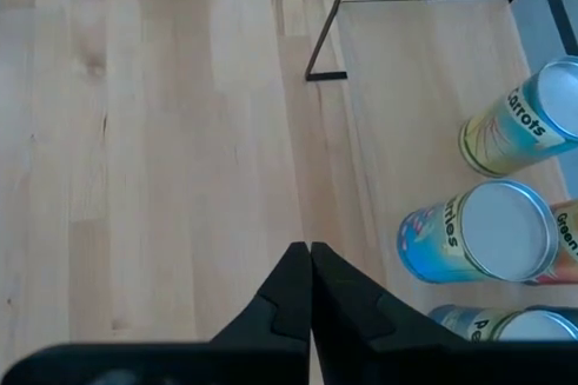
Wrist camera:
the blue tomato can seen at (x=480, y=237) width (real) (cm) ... 6
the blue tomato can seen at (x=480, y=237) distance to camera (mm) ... 247
